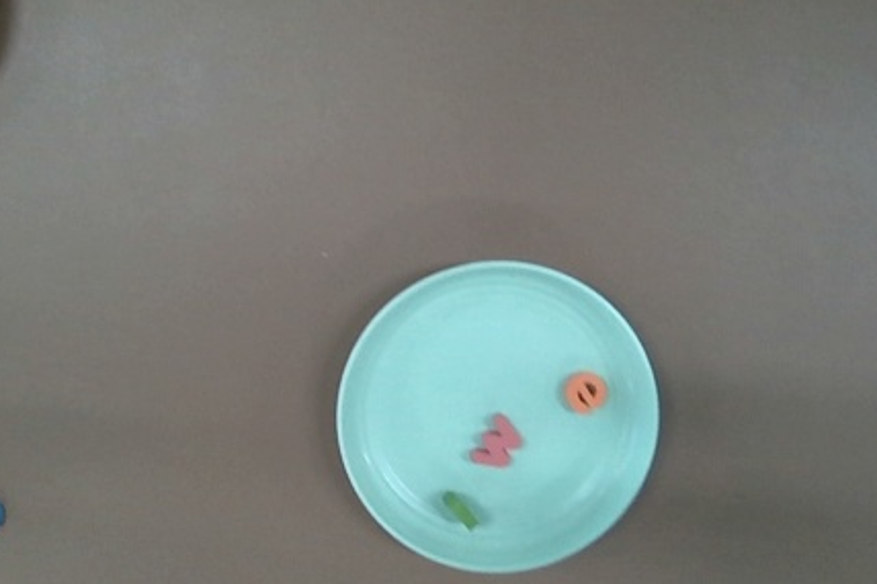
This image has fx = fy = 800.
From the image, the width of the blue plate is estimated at 0.197 metres.
